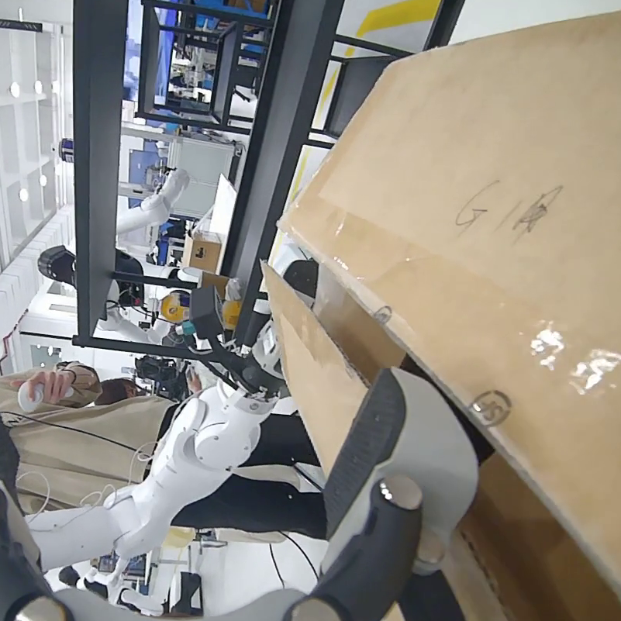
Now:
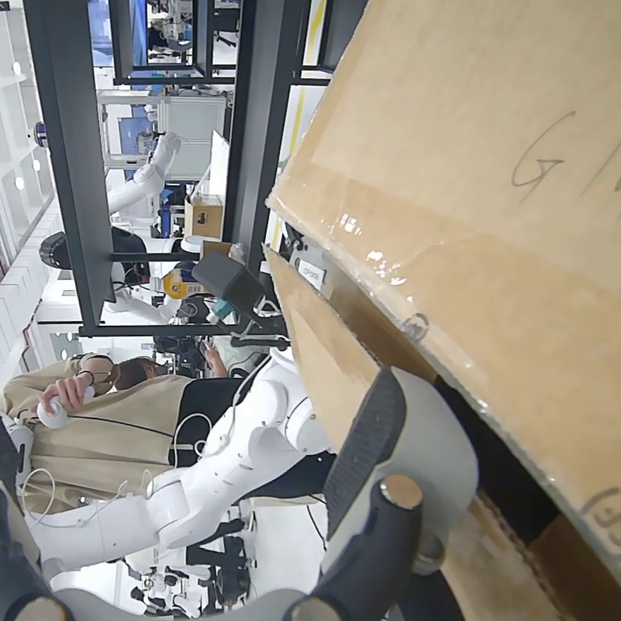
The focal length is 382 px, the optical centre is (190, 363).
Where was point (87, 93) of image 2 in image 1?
[113, 117]
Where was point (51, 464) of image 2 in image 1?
[21, 470]
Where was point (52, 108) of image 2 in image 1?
[83, 124]
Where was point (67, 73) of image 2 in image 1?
[101, 95]
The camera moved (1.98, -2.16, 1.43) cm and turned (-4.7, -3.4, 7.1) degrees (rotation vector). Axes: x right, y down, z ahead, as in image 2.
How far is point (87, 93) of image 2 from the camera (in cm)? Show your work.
In image 1: (113, 117)
Lens distortion: too large to triangulate
Depth by eye ≈ 67.8 cm
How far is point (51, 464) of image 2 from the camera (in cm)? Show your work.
In image 1: (21, 470)
Lens distortion: small
With the camera's turn undone = (21, 470) rotated by (4.7, 3.4, -7.1) degrees = (62, 453)
Parallax in x = 62 − 51 = 11 px
Pixels from centre = 62 − 190 = -128 px
Depth = (focal length × move right − pixels from centre × move ahead) ÷ parallax = (382 × 1.98 − (-128) × 1.43) ÷ 11 = (756.36 − (-183.04)) ÷ 11 = 939.4 ÷ 11 = 85.4 cm
